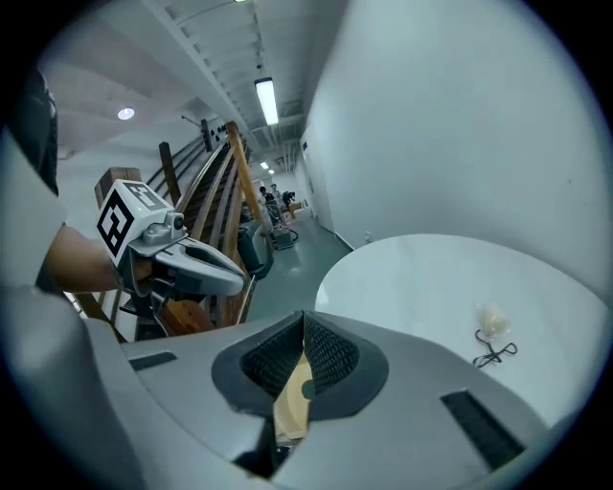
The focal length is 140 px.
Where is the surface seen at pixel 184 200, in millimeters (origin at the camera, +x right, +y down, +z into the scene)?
(-722, -249, 690)

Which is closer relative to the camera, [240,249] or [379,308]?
[379,308]

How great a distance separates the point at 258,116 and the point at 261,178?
1.946 metres

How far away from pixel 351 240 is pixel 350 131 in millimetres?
1281

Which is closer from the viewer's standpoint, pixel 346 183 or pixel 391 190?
pixel 391 190

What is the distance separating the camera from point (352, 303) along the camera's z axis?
0.278 m

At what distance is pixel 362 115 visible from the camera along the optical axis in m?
0.806

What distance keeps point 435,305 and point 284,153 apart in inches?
173.85

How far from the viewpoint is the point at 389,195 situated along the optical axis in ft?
2.860

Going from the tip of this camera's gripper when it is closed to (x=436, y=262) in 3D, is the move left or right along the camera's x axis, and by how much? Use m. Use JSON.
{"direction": "right", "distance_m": 0.343}

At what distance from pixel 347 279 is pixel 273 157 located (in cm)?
435.9

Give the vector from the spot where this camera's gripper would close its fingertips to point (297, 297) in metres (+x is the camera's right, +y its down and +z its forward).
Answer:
(-0.084, 0.511, 1.324)

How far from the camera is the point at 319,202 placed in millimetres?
3017

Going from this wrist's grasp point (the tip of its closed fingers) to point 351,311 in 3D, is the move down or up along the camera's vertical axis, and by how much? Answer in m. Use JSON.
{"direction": "down", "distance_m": 0.083}

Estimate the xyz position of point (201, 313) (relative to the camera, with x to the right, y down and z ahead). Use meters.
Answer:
(-0.517, 0.352, 0.581)

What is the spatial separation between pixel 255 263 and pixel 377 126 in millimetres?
1862

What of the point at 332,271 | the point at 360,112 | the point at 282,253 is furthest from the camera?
the point at 282,253

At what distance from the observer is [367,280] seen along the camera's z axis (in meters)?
0.328

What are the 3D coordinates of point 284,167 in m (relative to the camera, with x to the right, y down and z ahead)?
(-0.626, -2.224, 3.947)

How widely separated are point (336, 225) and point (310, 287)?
1.212 m

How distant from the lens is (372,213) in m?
1.175

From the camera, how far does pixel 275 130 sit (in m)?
2.627

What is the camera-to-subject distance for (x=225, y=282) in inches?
5.71

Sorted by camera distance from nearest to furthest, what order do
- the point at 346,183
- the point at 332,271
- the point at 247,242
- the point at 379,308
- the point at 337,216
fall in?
the point at 379,308
the point at 332,271
the point at 346,183
the point at 247,242
the point at 337,216

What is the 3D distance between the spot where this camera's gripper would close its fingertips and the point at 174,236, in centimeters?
17.8

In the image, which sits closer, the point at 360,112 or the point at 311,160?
the point at 360,112

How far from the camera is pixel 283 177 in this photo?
410.4 centimetres
